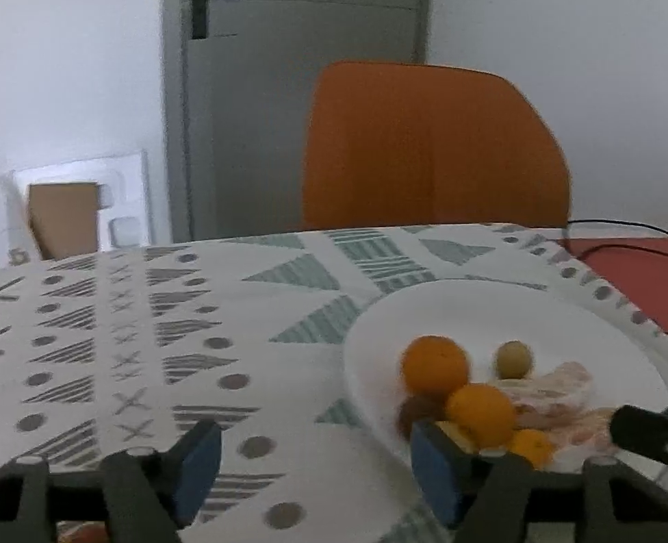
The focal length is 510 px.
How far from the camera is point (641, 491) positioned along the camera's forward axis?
75 millimetres

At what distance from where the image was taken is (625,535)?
0.060 metres

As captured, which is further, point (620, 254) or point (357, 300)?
point (620, 254)

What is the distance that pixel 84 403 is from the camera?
0.268 metres

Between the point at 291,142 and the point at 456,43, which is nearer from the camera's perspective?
the point at 456,43

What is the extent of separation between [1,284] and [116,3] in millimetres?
1274

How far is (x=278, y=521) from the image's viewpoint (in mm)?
219

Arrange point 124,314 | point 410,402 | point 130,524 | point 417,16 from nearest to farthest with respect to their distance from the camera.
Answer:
1. point 130,524
2. point 410,402
3. point 124,314
4. point 417,16

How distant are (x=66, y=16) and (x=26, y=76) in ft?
0.731

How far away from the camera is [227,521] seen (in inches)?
8.54

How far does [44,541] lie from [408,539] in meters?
0.192

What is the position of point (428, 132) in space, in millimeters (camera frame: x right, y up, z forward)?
(154, 226, 798)

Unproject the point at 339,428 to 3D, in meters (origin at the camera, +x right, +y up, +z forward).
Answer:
(0.003, -0.087, 0.274)

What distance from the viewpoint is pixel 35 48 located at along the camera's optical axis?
126.3 centimetres

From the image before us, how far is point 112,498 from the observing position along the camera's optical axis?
75mm

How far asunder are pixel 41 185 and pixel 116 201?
26.2 centimetres

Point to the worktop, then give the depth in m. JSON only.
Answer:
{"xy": [105, 331], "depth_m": 0.342}

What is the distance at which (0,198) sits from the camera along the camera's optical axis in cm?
129.5
